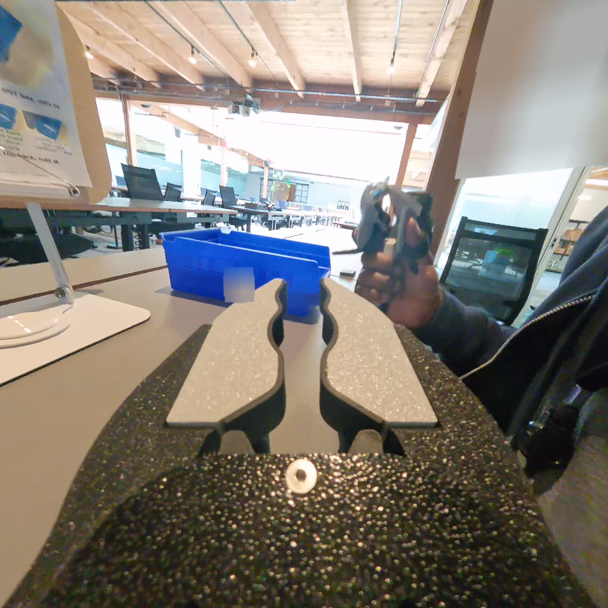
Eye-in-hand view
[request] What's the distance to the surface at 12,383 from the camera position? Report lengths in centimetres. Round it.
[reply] approx. 22 cm
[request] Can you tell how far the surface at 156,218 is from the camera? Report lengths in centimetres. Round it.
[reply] approx. 236 cm
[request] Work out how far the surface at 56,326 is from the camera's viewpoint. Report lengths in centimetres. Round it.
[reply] approx. 30 cm
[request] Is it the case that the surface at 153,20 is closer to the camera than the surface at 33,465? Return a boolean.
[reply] false
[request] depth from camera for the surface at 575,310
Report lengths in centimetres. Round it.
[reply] approx. 22 cm
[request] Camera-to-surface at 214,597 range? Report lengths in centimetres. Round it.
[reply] approx. 4 cm
